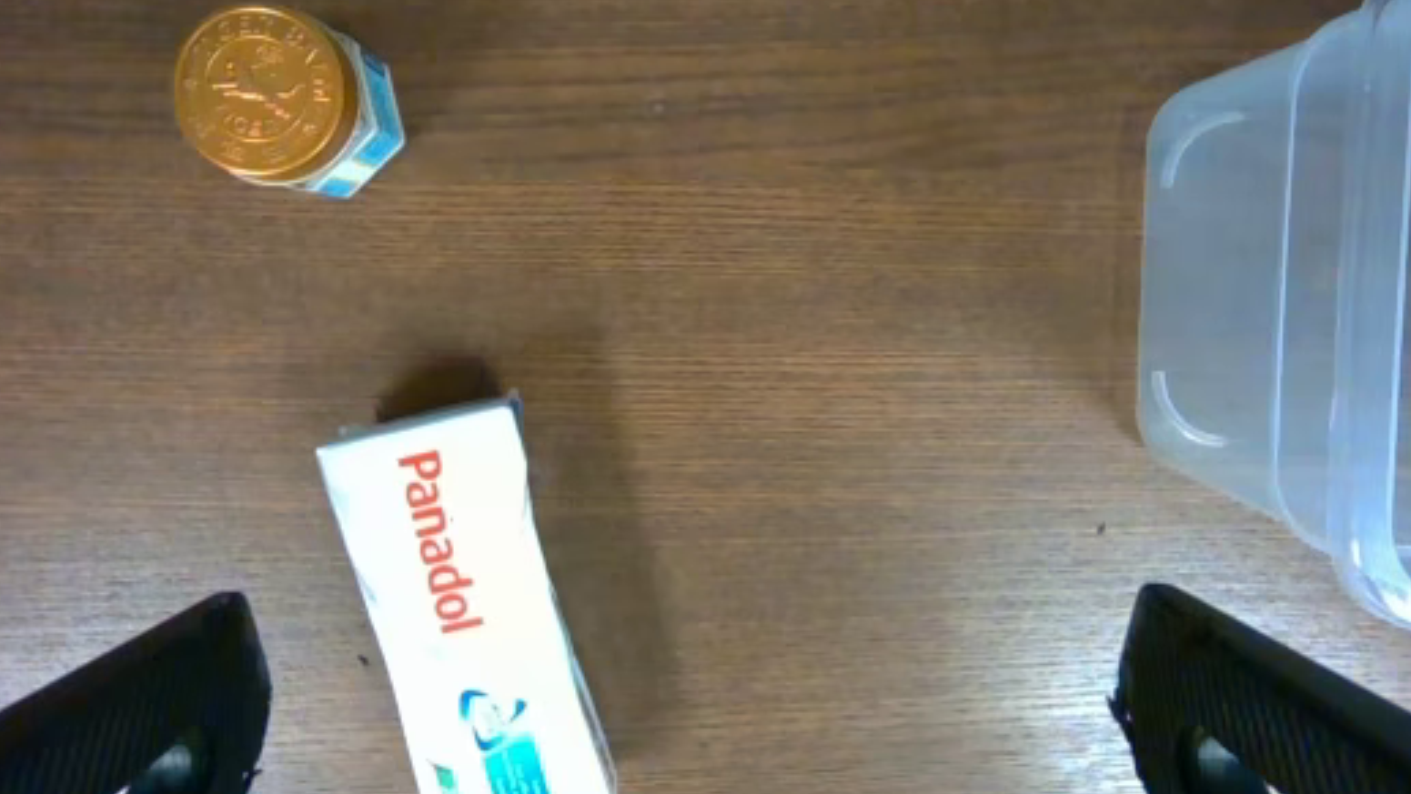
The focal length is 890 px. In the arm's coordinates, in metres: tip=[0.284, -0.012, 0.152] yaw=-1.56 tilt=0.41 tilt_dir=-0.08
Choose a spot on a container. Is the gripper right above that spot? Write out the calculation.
Container: at (1357, 309)
Where the gripper would land: (676, 412)
Offset right in the image ~ 0.127 m
Offset up in the image ~ 0.035 m
Image right, in the arm's axes = (cos(yaw), sin(yaw)) = (cos(-1.56), sin(-1.56)) = (0.011, -1.000)
Image up, in the arm's axes = (-sin(yaw), cos(yaw)) = (1.000, 0.011)
Move = offset right * image right + offset up * image up = 0.127 * (0.011, -1.000) + 0.035 * (1.000, 0.011) = (0.036, -0.127) m
New position = tip + move = (0.284, -0.012) + (0.036, -0.127) = (0.320, -0.139) m
Length of the move = sqrt(0.036**2 + (-0.127)**2) = 0.132 m
Lined up (within 0.02 m)? 0.132 >= 0.02, so no
